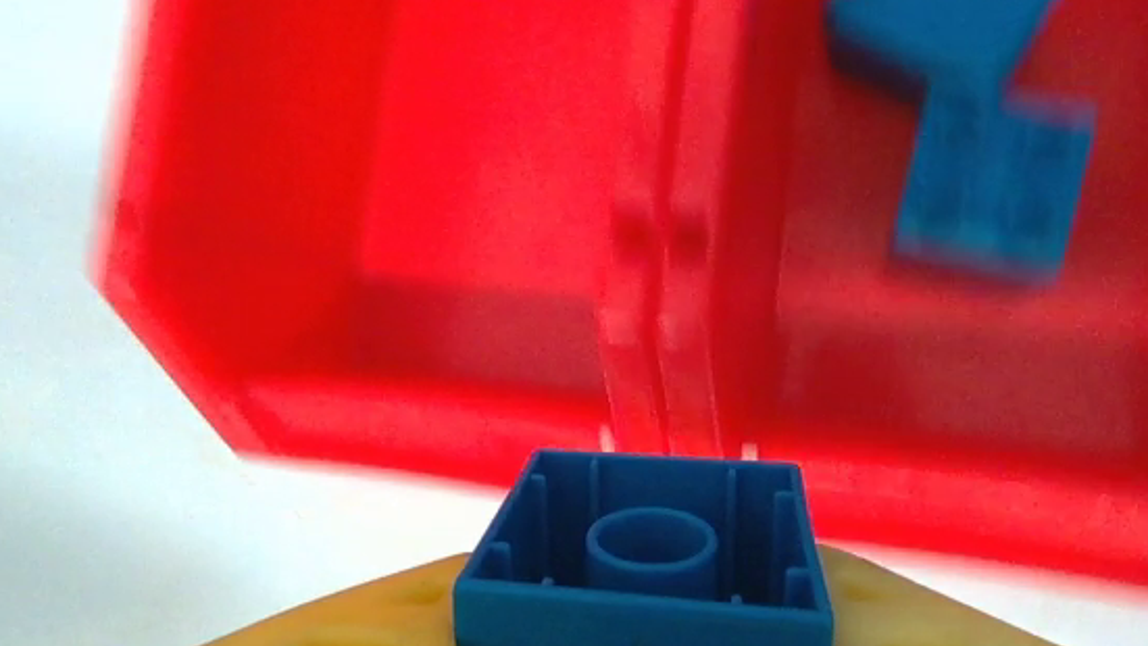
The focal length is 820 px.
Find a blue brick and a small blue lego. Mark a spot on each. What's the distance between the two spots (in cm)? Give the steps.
Blue brick: pixel (646, 624), depth ≈ 6.1 cm
Small blue lego: pixel (949, 1), depth ≈ 17.3 cm
Gap across the image ≈ 11.1 cm
Depth gap = 17.3 − 6.1 = 11.2 cm
Total distance = √(gap across the image² + depth gap²) = √(11.1² + 11.2²) = 15.8 cm
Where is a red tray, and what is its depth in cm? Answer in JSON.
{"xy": [503, 167], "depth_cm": 23.2}
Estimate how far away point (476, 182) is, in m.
0.233
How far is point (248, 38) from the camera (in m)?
0.191
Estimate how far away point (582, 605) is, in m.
0.061
